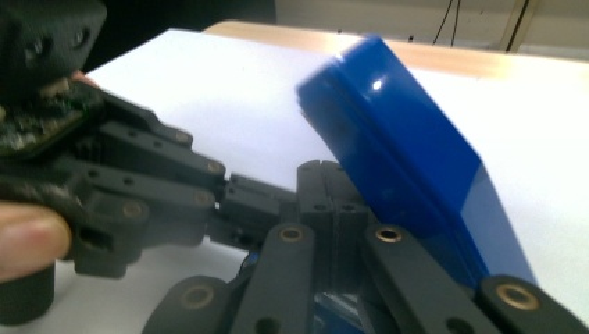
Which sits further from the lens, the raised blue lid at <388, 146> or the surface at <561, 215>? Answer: surface at <561, 215>
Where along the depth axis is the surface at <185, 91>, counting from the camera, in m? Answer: 0.295
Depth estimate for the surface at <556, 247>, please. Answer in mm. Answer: 142
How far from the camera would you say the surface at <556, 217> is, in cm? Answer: 15.2
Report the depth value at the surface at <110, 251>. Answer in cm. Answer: 8.5
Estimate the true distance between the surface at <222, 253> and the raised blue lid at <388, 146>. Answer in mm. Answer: 123
